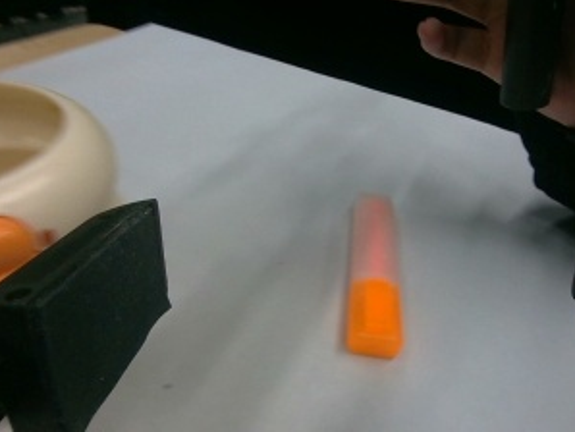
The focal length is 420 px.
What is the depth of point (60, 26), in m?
2.02
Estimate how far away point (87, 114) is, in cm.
15.9
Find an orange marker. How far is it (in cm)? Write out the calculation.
Position in the image: (373, 299)
Edges: (350, 276), (398, 276)
Span in the image = 398 - 350 = 48 px
True span ≈ 2.6 cm
Distance from the camera = focal length × true span / span in the image = 420 × 2.6 / 48 = 22.8 cm
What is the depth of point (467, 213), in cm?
30.6
